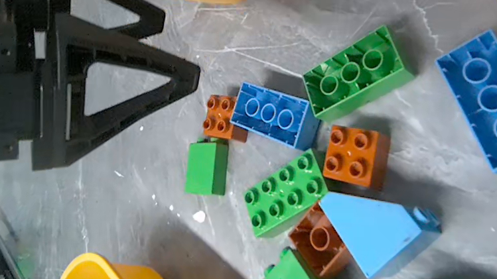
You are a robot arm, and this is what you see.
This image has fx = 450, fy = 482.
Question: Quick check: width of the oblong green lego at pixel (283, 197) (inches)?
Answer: Around 1.2 in across.

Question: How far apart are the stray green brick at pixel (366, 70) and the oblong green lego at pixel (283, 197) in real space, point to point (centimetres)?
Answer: It's about 9.5 cm.

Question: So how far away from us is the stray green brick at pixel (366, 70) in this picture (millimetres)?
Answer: It's roughly 284 mm from the lens.

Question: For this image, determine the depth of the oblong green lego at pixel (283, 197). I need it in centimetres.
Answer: It's roughly 29.9 cm from the lens.

